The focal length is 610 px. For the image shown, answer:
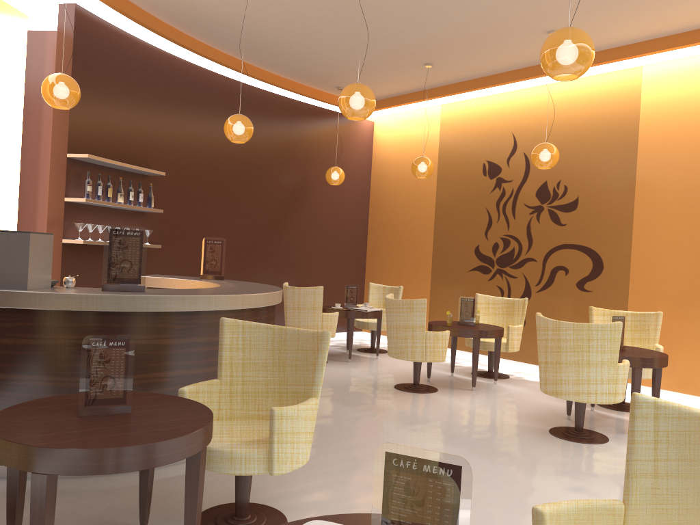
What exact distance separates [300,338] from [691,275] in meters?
5.28

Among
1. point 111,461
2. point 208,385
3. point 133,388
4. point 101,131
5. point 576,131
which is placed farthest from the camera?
point 576,131

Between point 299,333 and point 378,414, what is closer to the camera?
point 299,333

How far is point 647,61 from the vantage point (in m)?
7.05

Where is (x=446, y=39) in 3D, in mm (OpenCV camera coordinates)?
(1120, -2603, 7070)

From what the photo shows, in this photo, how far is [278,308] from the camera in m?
9.41

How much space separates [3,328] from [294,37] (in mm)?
5102

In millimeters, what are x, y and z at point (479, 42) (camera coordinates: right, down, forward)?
(1516, -2580, 7094)

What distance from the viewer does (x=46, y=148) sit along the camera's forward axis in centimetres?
699

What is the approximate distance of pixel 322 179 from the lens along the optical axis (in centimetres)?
994

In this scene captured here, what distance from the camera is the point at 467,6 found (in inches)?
242

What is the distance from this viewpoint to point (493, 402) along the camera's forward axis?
6209mm

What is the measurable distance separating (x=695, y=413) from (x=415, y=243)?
26.3ft

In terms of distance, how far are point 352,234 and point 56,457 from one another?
848 cm

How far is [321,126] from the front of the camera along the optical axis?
9.86 m

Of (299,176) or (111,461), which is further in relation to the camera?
(299,176)

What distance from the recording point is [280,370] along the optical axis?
3.41 metres

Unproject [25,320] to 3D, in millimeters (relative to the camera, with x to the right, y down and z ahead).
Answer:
(-1862, 336, 3480)

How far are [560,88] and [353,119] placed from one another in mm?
4288

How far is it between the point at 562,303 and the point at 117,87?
237 inches

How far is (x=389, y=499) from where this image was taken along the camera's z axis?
50.2 inches

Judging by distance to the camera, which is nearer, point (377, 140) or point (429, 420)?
point (429, 420)

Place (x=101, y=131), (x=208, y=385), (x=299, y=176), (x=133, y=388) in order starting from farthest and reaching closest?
1. (x=299, y=176)
2. (x=101, y=131)
3. (x=133, y=388)
4. (x=208, y=385)
